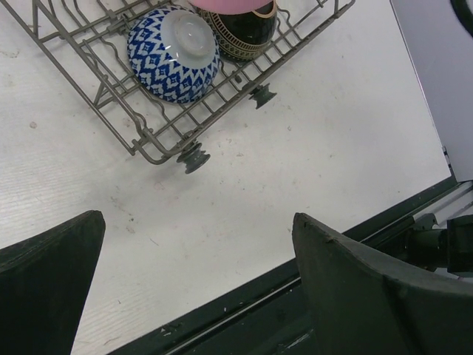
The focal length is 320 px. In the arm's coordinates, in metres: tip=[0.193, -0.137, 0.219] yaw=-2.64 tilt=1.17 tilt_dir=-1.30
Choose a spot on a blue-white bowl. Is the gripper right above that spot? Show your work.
Blue-white bowl: pixel (171, 41)
Going straight down, the gripper lands at: (107, 237)
Gap right in the image ≈ 0.038 m
Gap up in the image ≈ 0.206 m
Image right, in the arm's axes = (cos(yaw), sin(yaw)) = (cos(-2.64), sin(-2.64)) = (-0.877, -0.481)
Image up, in the arm's axes = (-sin(yaw), cos(yaw)) = (0.481, -0.877)
Move = gap right · image right + gap up · image up = 0.038 · (-0.877, -0.481) + 0.206 · (0.481, -0.877) = (0.066, -0.199) m
New position = tip + move = (0.193, -0.137) + (0.066, -0.199) = (0.259, -0.336) m
Distance to move = √(0.066² + (-0.199)²) = 0.210 m
Lined up (within 0.02 m)? 0.210 ≥ 0.02, so no
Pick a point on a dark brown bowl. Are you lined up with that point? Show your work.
Dark brown bowl: pixel (245, 29)
Going straight down, the gripper lands at: (107, 237)
Gap right in the image ≈ 0.138 m
Gap up in the image ≈ 0.262 m
Image right, in the arm's axes = (cos(yaw), sin(yaw)) = (cos(-2.64), sin(-2.64)) = (-0.877, -0.481)
Image up, in the arm's axes = (-sin(yaw), cos(yaw)) = (0.481, -0.877)
Move = gap right · image right + gap up · image up = 0.138 · (-0.877, -0.481) + 0.262 · (0.481, -0.877) = (0.005, -0.296) m
New position = tip + move = (0.193, -0.137) + (0.005, -0.296) = (0.198, -0.433) m
Distance to move = √(0.005² + (-0.296)²) = 0.296 m
Lined up (within 0.02 m)? 0.296 ≥ 0.02, so no
